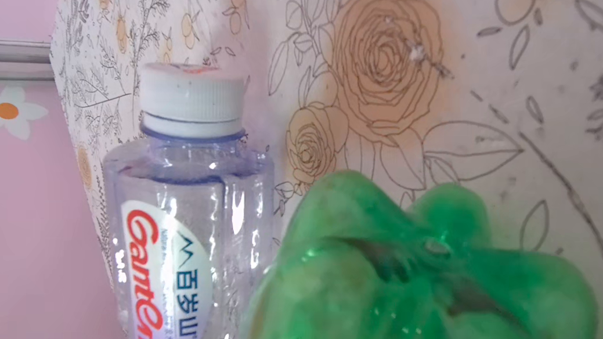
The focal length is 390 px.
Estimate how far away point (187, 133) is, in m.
0.122
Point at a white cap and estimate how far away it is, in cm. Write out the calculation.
Pixel: (192, 100)
Edges: (140, 98), (242, 104)
Apparent size = √((242 - 140)² + (104 - 98)²) = 102 px
Real size ≈ 3.1 cm
Depth = focal length · real size / apparent size = 390 · 3.1 / 102 = 11.9 cm
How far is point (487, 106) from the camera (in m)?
0.091
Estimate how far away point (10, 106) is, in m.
0.416
